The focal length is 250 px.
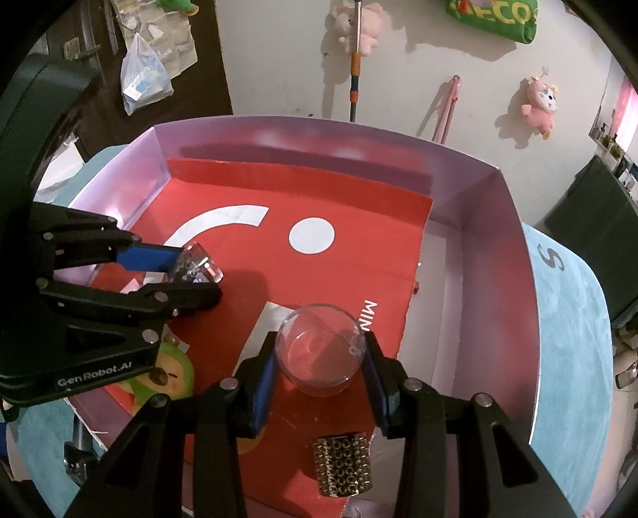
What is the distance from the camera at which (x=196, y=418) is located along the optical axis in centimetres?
6.3

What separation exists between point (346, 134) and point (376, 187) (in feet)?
0.140

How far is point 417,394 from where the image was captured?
70 millimetres

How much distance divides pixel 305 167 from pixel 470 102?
3.248 feet

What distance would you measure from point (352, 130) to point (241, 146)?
0.311 ft

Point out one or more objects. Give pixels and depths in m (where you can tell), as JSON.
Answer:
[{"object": "gold studded cylinder", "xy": [343, 466], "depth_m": 0.080}, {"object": "clear round plastic cup", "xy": [319, 350]}, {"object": "big pink-walled cardboard box", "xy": [495, 255], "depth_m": 0.115}]

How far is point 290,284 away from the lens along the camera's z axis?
154mm

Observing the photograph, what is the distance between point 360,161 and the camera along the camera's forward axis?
158 mm

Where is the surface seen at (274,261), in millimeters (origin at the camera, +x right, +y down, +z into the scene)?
(-31, -10, 164)

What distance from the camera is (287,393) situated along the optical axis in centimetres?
12.0

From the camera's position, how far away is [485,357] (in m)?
0.098

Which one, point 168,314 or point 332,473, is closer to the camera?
point 332,473

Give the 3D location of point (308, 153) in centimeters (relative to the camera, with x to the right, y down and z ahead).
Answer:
(-0.9, -9.2, 16.6)

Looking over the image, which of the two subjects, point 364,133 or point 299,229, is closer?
point 364,133

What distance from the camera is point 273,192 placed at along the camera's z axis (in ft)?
0.630

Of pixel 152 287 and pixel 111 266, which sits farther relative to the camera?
pixel 111 266

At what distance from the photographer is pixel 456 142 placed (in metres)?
0.836

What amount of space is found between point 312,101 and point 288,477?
1.232 metres
